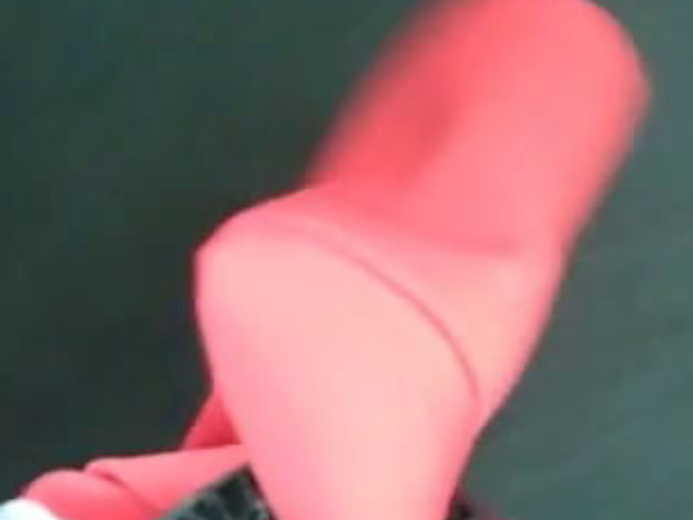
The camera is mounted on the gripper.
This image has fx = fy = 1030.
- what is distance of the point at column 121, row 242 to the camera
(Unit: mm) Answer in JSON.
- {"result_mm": 221}
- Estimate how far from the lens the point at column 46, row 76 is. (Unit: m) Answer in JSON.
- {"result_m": 0.224}
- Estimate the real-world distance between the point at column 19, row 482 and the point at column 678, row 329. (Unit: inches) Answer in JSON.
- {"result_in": 5.6}
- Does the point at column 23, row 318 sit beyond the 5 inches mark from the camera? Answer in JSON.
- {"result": true}
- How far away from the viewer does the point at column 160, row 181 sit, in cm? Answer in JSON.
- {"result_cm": 22.1}
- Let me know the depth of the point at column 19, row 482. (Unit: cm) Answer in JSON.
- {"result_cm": 22.1}
